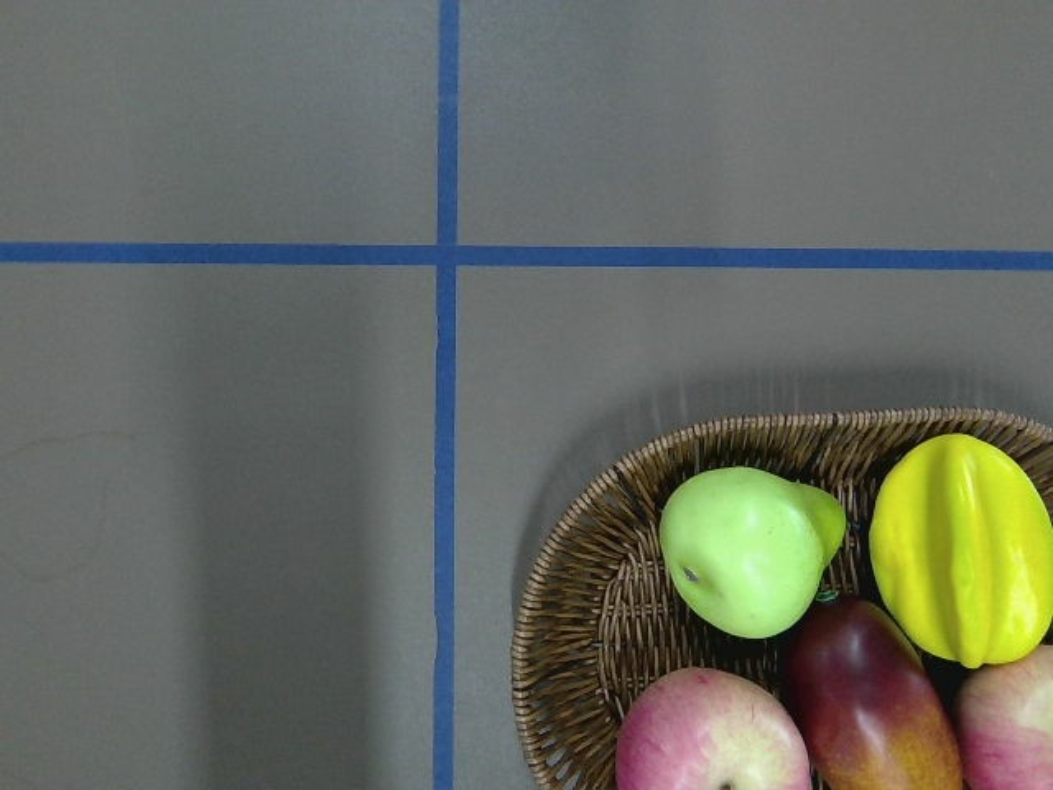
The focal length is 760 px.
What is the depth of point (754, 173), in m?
0.389
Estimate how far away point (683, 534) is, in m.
0.330
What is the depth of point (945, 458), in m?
0.338
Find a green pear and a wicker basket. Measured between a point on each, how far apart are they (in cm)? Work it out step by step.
Green pear: pixel (751, 535), depth ~ 31.8 cm
Wicker basket: pixel (604, 626), depth ~ 37.5 cm
Offset across the image ~ 7.9 cm
Depth offset = 37.5 - 31.8 = 5.7 cm
Distance = sqrt(offset across the image**2 + depth offset**2) = sqrt(7.9**2 + 5.7**2) = 9.7 cm
